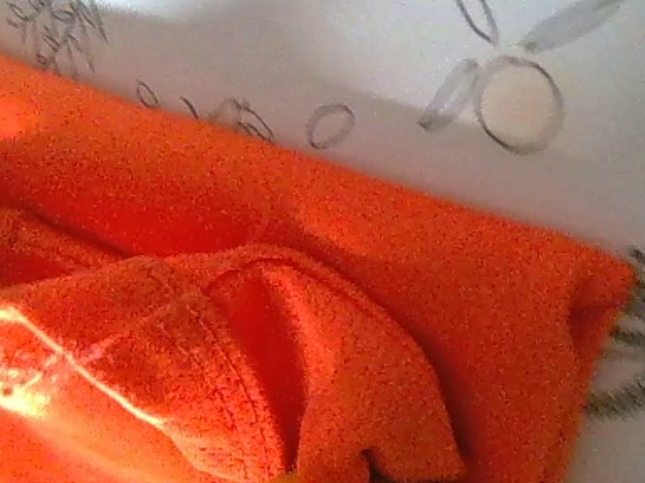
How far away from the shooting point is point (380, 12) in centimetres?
7.2

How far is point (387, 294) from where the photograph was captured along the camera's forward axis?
0.076m

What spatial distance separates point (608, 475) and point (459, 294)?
0.027 m

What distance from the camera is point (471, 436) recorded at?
74mm

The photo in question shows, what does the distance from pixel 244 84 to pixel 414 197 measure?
0.031 m

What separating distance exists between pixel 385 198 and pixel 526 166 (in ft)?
0.056

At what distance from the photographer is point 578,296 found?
0.214 ft

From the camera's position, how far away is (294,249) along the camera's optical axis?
8.2cm

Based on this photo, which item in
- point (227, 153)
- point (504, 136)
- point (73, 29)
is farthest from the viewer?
point (73, 29)

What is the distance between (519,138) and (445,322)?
0.070 ft

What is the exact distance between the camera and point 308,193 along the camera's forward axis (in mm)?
81

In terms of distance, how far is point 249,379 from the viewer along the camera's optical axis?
80 millimetres

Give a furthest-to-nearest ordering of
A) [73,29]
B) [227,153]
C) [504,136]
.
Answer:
[73,29] → [227,153] → [504,136]

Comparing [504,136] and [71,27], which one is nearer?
[504,136]

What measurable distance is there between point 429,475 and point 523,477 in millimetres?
10

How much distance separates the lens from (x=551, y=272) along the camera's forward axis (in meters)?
0.065

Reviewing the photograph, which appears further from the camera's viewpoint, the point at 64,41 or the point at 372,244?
the point at 64,41

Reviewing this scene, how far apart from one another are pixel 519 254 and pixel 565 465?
0.087ft

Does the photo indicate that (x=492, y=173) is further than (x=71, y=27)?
No

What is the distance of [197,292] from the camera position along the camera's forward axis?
8.1cm

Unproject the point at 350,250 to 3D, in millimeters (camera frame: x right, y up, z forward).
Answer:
(3, -1, 78)

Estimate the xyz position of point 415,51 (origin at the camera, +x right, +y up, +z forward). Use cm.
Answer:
(1.0, 2.1, 7.1)

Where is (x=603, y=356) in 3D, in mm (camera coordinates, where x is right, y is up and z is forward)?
(29, -12, 68)
